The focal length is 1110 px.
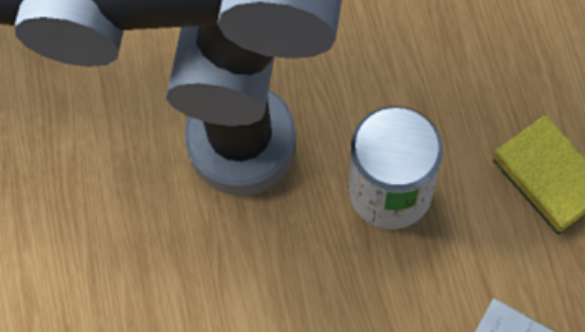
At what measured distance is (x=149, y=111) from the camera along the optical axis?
103.7cm

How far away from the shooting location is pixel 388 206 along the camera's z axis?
927mm

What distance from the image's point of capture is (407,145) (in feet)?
2.947

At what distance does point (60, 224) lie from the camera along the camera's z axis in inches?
39.38

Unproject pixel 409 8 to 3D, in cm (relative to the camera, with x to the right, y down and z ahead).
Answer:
(11.2, -15.1, 106.6)

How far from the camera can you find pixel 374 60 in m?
1.048

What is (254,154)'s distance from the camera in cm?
97.2

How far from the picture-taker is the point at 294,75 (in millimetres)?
1045

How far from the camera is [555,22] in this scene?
3.462 ft

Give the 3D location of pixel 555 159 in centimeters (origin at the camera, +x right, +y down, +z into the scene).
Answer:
(22.9, -0.6, 98.1)

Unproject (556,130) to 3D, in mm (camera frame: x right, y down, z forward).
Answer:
(232, -32, 990)

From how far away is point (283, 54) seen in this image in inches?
28.88
